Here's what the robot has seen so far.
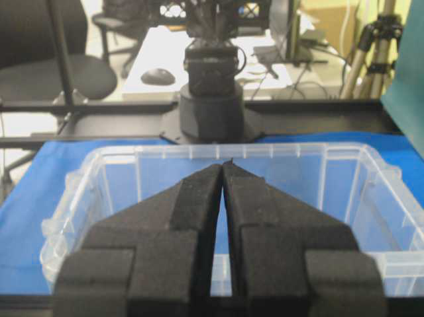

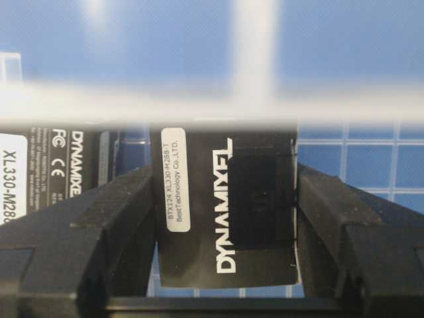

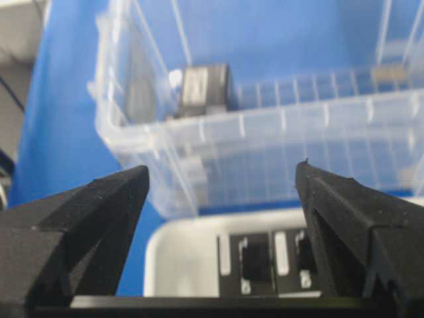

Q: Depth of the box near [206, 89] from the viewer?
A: About 18.6 inches
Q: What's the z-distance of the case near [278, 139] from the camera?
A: About 13.7 inches
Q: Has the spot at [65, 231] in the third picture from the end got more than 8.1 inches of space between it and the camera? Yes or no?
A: Yes
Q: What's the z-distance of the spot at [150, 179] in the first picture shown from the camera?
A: About 19.6 inches
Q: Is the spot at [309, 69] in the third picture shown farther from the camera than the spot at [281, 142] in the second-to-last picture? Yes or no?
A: Yes
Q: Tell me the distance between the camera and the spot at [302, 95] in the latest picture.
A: About 19.9 inches
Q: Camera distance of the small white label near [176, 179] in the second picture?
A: About 5.3 inches
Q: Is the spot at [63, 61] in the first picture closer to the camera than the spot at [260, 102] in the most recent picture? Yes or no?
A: No
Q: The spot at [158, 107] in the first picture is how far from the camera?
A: About 34.6 inches
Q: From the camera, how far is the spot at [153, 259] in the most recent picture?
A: About 15.7 inches
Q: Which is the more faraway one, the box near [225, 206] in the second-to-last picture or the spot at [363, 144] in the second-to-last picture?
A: The spot at [363, 144] in the second-to-last picture
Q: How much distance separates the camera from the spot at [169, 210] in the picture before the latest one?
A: About 5.4 inches
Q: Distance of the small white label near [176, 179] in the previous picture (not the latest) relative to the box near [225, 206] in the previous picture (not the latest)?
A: About 0.7 inches
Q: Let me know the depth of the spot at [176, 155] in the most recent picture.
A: About 14.1 inches
